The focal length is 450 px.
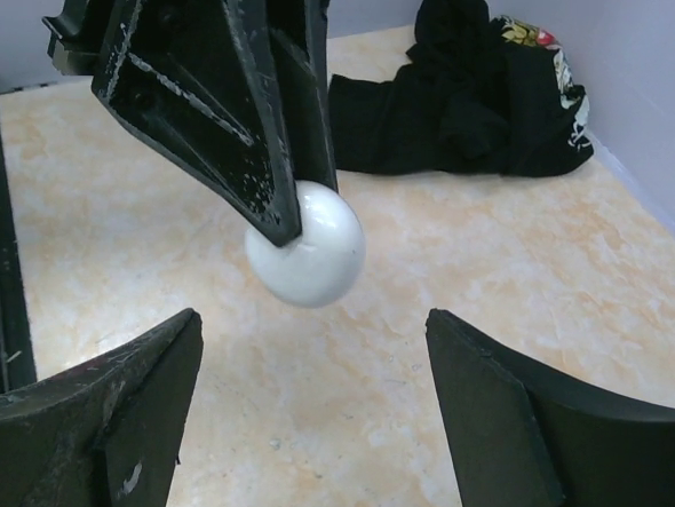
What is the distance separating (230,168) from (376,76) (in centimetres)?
55.6

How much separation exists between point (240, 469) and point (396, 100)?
47.2 centimetres

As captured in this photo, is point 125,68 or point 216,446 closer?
point 125,68

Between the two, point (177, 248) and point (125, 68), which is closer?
point (125, 68)

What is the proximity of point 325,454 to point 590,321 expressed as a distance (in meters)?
0.31

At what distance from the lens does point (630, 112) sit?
0.58 metres

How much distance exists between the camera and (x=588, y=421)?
0.06 metres

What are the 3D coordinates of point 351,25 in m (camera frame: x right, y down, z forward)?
(0.024, -0.378, 0.744)

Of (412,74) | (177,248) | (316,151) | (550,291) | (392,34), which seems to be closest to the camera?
(316,151)

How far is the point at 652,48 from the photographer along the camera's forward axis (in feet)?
1.76

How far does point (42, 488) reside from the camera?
2.54 inches

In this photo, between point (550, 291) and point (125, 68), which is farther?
point (550, 291)

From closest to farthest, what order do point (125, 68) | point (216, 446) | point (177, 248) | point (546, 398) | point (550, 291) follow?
point (546, 398)
point (125, 68)
point (216, 446)
point (177, 248)
point (550, 291)

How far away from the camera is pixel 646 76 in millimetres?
551

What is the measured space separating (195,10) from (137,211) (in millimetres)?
376

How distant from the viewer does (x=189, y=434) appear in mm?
364

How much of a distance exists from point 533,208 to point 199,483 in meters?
0.47

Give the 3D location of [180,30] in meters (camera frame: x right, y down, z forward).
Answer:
(-0.051, -0.073, 0.145)

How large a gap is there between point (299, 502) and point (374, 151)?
1.238 feet

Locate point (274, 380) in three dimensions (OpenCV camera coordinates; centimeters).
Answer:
(-5.7, 11.3, 39.8)

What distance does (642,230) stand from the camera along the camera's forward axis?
0.56m

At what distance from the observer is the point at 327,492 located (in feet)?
1.16

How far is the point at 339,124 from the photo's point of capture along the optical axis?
1.882 ft
